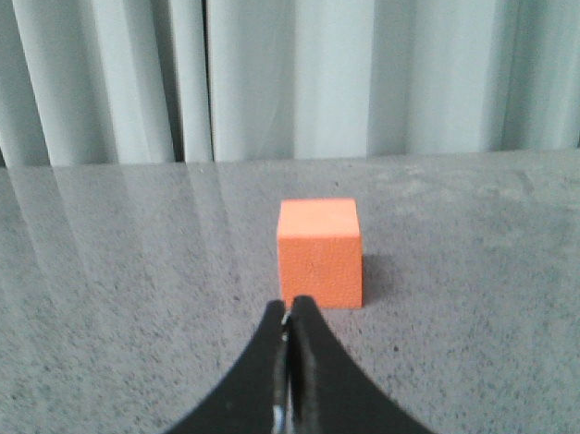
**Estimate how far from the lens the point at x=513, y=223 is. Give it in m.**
0.453

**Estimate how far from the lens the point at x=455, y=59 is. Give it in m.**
0.618

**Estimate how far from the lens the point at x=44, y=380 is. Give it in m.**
0.285

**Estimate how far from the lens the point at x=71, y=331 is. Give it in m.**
0.329

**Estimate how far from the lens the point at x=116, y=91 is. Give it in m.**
0.664

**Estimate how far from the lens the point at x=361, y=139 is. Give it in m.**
0.665

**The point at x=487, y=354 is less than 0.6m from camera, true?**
Yes

